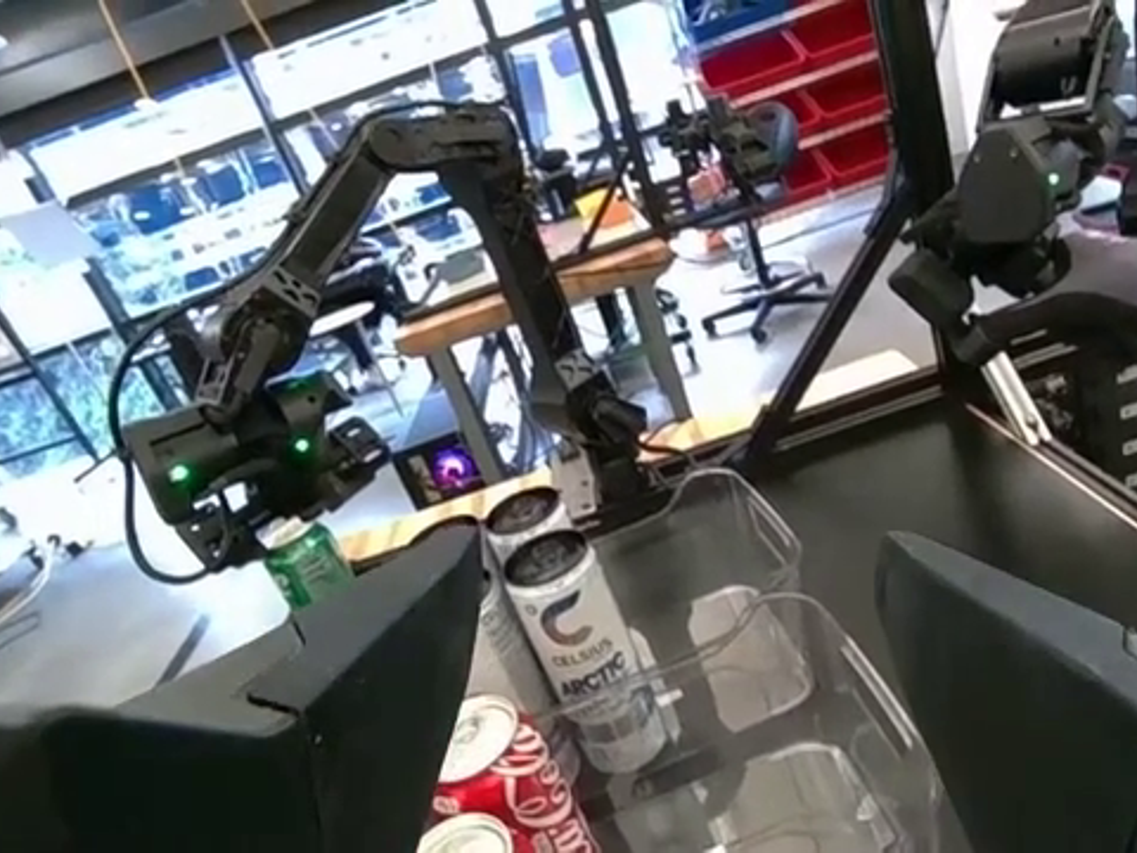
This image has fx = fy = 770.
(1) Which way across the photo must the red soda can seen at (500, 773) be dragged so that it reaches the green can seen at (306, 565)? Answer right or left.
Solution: Left
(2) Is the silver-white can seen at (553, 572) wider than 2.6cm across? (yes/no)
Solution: Yes
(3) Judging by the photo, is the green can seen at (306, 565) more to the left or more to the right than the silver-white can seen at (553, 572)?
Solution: Left
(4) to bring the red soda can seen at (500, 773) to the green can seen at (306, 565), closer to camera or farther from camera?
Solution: Farther
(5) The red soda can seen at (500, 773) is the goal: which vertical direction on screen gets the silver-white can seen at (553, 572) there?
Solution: Down
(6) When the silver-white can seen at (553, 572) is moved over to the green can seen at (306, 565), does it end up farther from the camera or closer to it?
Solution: Farther
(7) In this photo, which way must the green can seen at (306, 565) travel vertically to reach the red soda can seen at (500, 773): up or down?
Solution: Down
